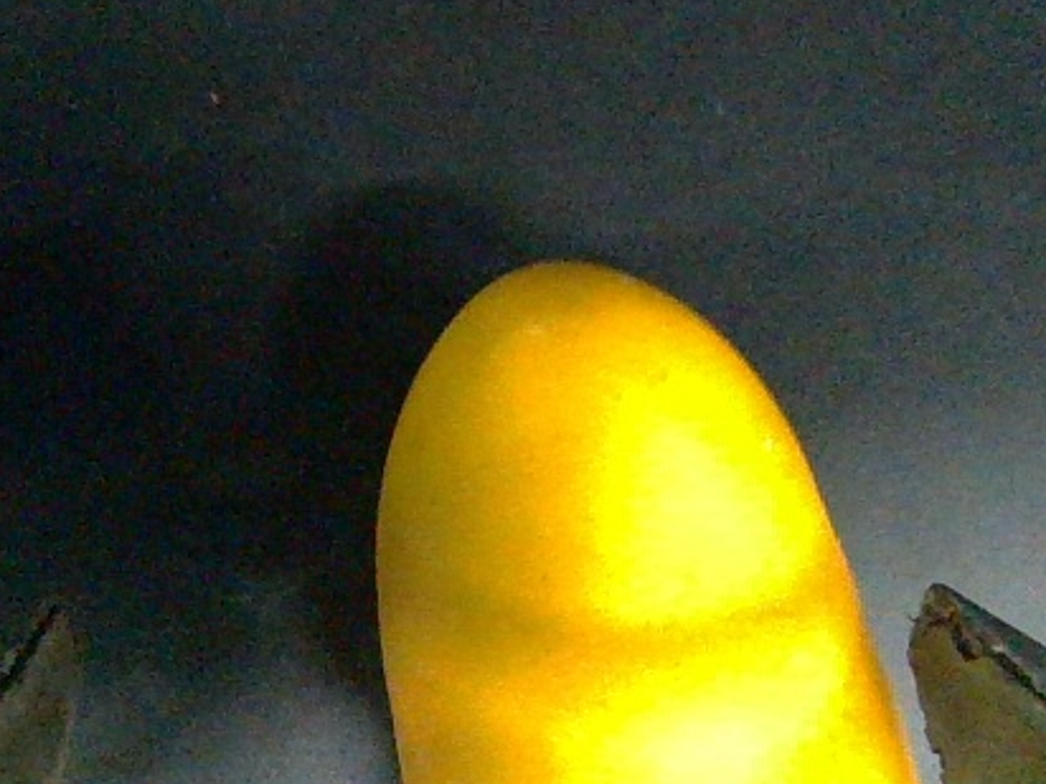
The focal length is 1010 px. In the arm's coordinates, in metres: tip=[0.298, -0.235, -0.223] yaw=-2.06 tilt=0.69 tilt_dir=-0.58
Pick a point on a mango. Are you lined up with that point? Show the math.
Mango: at (646, 653)
Going straight down, the gripper lands at: (466, 609)
Gap right in the picture ~ 0.017 m
Gap up in the picture ~ -0.004 m
Picture right, in the arm's axes = (cos(yaw), sin(yaw)) = (cos(-2.06), sin(-2.06)) = (-0.470, -0.883)
Picture up, in the arm's axes = (-sin(yaw), cos(yaw)) = (0.883, -0.470)
Move = gap right * picture right + gap up * picture up = 0.017 * (-0.470, -0.883) + (-0.004) * (0.883, -0.470) = (-0.012, -0.013) m
Target = tip + move = (0.298, -0.235) + (-0.012, -0.013) = (0.286, -0.248) m
Length of the move = sqrt((-0.012)**2 + (-0.013)**2) = 0.018 m
Lined up (within 0.02 m)? 0.018 < 0.02, so yes
